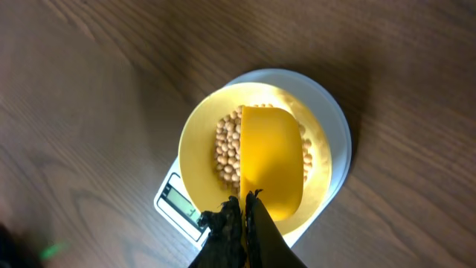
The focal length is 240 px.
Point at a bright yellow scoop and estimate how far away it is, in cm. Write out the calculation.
Position in the image: (271, 145)
Endpoints: (240, 163), (303, 163)
Apparent span = 303 - 240 = 63 px
Actual span ≈ 3.3 cm
Depth = focal length * actual span / apparent span = 240 * 3.3 / 63 = 12.6 cm
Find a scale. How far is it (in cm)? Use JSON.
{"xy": [172, 204], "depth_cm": 28.5}
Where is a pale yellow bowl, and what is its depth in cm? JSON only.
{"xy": [245, 93], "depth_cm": 19.4}
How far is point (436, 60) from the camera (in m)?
0.210
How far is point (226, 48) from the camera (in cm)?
27.0
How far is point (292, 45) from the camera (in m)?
0.248
